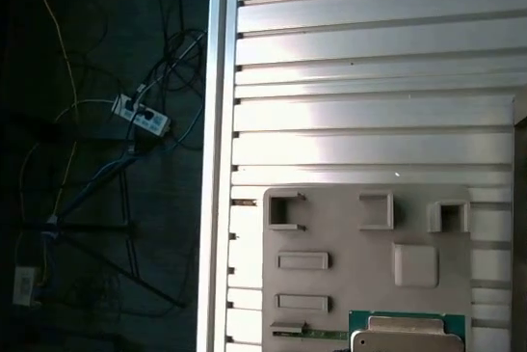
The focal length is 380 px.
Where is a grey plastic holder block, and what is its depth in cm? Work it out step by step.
Position in the image: (356, 275)
Endpoints: (263, 281), (469, 281)
Apparent size = 469 − 263 = 206 px
True size ≈ 21.2 cm
Distance from the camera = focal length × true size ÷ apparent size = 380 × 21.2 ÷ 206 = 39.1 cm
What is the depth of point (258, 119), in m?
0.44
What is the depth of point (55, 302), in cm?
142.0
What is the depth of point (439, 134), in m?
0.40
